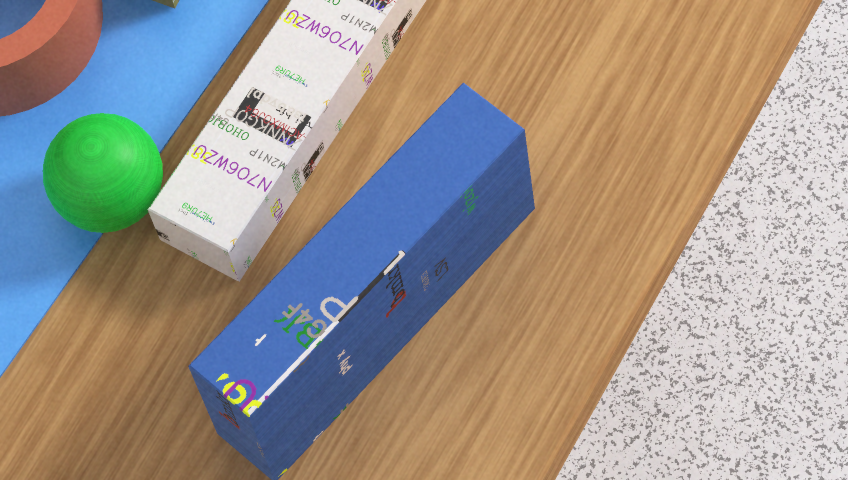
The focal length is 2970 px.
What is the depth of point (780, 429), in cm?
200.1
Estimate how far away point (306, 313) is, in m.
1.308
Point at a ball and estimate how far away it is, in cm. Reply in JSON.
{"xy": [102, 172], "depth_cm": 138.1}
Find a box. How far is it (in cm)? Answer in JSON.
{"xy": [366, 282], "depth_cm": 131.2}
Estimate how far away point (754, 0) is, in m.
1.450
